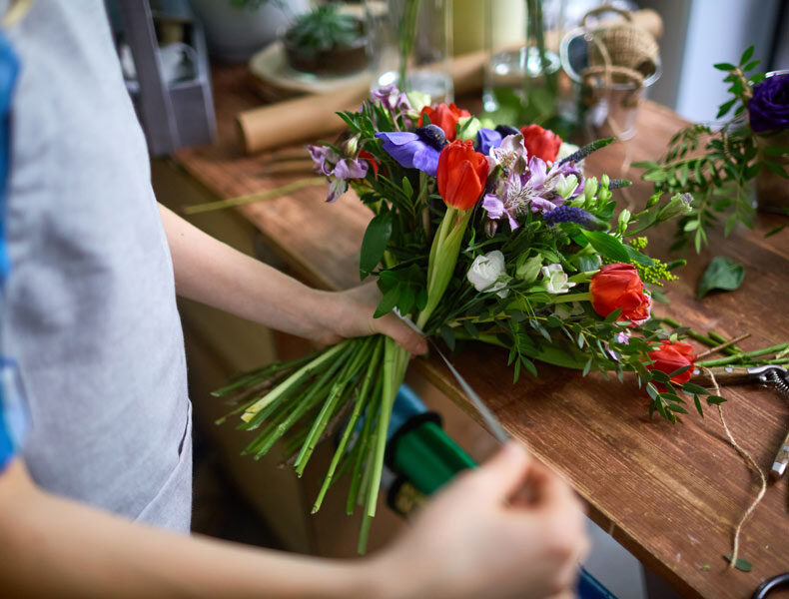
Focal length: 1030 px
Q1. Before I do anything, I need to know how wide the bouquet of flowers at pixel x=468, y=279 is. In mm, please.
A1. About 284 mm.

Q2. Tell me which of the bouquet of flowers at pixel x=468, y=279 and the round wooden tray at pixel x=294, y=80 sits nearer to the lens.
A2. The nearer one is the bouquet of flowers.

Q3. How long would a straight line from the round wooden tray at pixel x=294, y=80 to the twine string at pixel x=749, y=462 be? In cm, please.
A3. Estimated: 82.8 cm.

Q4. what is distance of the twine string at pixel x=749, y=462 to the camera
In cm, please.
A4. I'd estimate 86.2 cm.

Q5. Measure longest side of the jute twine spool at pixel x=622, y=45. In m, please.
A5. Roughly 0.104 m at its longest.

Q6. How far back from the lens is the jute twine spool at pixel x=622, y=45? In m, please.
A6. 1.204 m or so.

